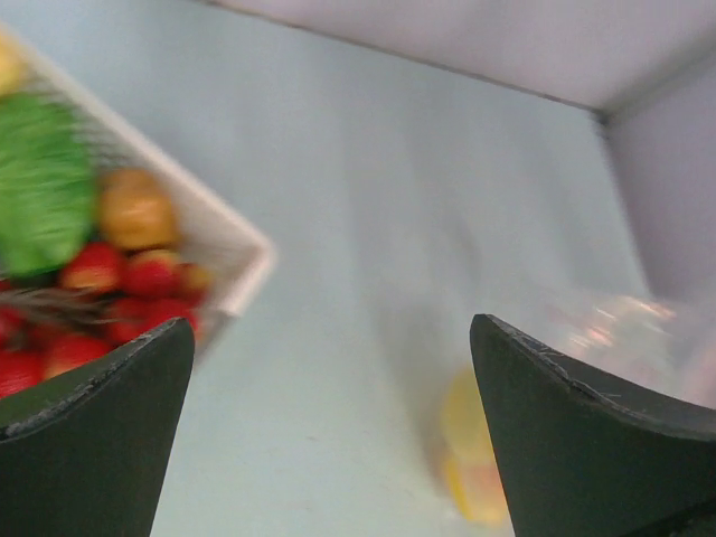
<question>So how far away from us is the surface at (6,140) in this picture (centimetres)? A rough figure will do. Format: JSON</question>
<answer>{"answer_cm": 29}</answer>
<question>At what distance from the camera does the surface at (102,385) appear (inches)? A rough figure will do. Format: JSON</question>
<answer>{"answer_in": 4}</answer>
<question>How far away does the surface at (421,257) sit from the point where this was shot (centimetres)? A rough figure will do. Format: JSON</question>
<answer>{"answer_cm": 54}</answer>
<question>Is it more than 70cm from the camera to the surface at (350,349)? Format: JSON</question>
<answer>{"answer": false}</answer>
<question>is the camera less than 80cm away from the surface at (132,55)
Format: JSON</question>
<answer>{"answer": true}</answer>
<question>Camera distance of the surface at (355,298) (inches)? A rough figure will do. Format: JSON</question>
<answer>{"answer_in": 19}</answer>
